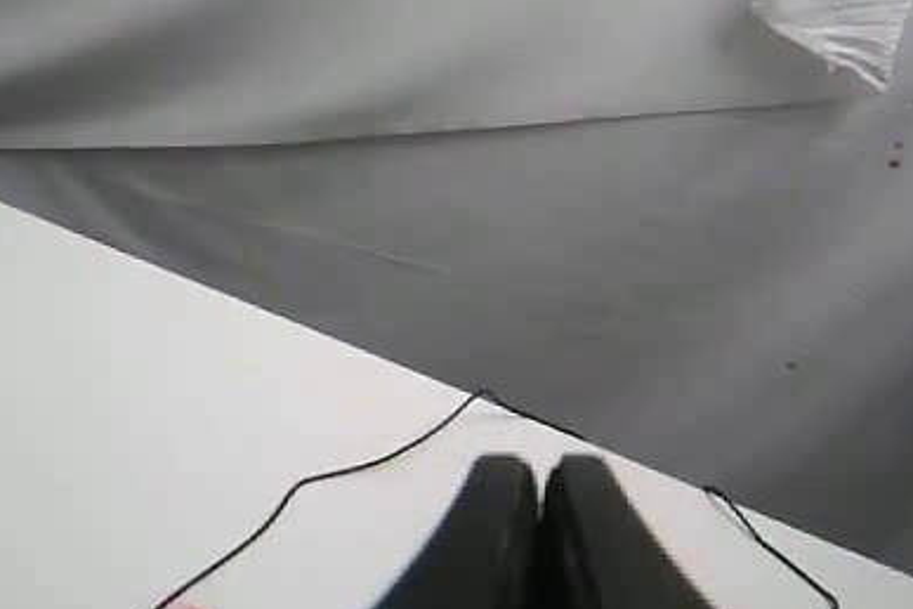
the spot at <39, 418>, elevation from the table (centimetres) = 0
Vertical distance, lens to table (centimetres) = 38
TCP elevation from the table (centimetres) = 30
